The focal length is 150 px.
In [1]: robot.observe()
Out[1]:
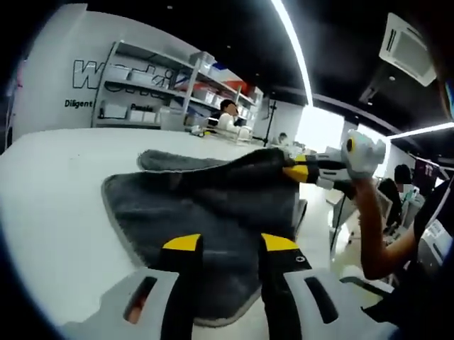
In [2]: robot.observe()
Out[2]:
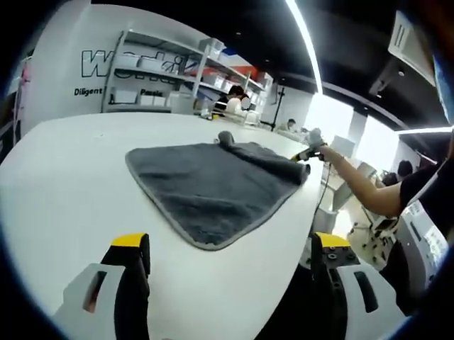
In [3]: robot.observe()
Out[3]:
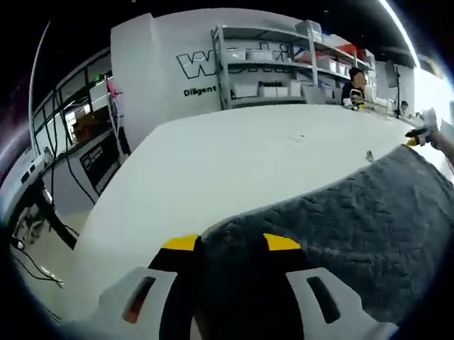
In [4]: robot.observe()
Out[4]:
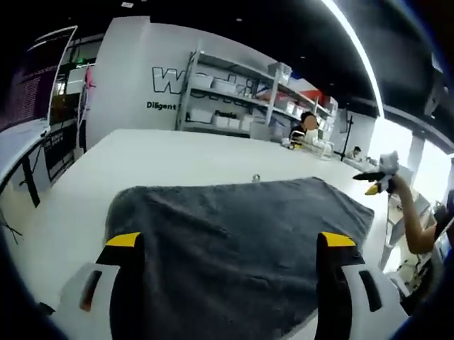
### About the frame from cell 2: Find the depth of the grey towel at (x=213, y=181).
Close to 0.29m.

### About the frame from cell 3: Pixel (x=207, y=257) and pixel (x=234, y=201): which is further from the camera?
Pixel (x=234, y=201).

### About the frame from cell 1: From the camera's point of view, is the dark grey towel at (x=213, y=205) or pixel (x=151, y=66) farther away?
Farther: pixel (x=151, y=66)

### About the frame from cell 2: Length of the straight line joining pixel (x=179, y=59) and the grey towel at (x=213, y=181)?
About 3.37m.

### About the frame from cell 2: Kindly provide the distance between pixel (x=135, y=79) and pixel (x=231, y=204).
roughly 2.96m

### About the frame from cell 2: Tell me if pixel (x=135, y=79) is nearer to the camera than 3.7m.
Yes

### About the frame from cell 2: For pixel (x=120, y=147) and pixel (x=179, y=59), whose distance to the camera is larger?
I'd go with pixel (x=179, y=59).

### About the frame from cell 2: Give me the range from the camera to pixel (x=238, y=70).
It's roughly 3.86m from the lens.

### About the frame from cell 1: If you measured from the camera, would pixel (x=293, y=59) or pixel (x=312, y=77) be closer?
That's pixel (x=293, y=59).

